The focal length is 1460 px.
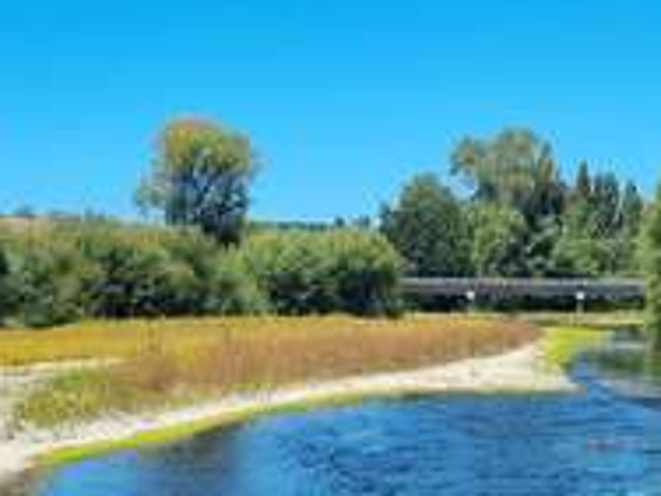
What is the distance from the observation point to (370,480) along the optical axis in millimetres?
30948

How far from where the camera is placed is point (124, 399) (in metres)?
45.7

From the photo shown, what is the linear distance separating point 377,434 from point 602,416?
24.8 feet

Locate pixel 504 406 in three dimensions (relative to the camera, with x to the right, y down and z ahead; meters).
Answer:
(5.67, 5.11, 47.49)

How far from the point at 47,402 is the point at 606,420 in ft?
51.6

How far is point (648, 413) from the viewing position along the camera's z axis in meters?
43.6

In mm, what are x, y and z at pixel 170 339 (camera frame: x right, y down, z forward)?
(-7585, 4355, 73123)

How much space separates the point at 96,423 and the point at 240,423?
409 cm

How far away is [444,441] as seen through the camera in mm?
37707

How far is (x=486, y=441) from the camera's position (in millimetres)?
37413

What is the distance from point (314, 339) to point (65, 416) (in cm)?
2796

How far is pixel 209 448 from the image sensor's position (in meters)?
36.7

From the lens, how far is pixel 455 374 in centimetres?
6180

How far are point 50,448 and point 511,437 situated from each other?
1140cm

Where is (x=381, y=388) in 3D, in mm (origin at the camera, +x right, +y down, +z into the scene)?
(1964, 5155, 54669)

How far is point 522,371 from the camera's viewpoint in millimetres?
64437

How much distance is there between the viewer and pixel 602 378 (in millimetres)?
60496
